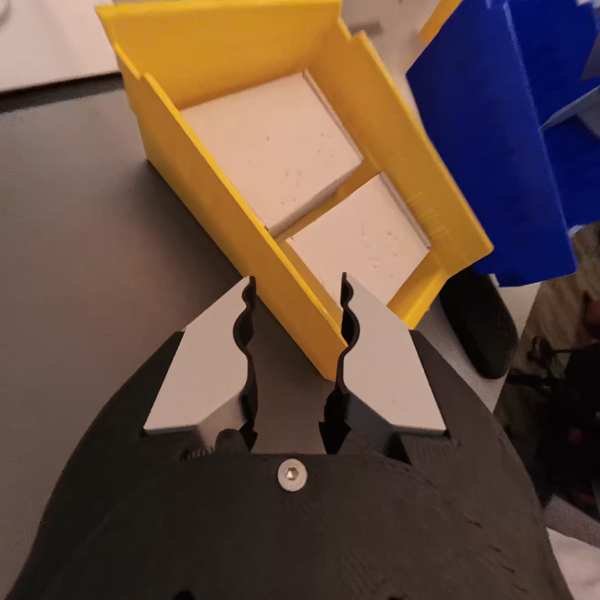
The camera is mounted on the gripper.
sensor-to-pixel (x=527, y=162) distance:
246 millimeters
pixel (x=300, y=487) camera range:
50 millimeters
depth at pixel (x=98, y=418):
65 millimeters
pixel (x=367, y=362) z distance from camera:
80 millimeters
depth at pixel (x=52, y=185):
185 millimeters
